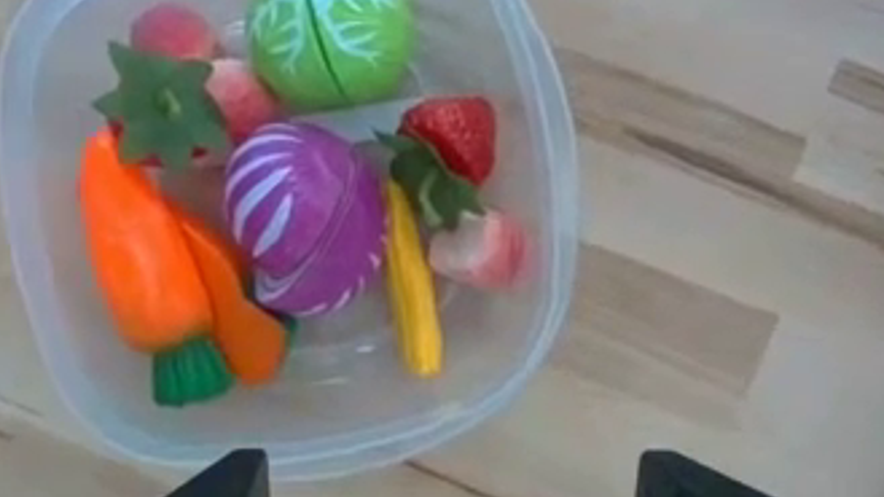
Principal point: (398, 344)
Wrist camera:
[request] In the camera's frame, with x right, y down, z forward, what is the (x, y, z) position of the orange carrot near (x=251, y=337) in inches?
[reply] (-1.8, -0.1, 10.9)
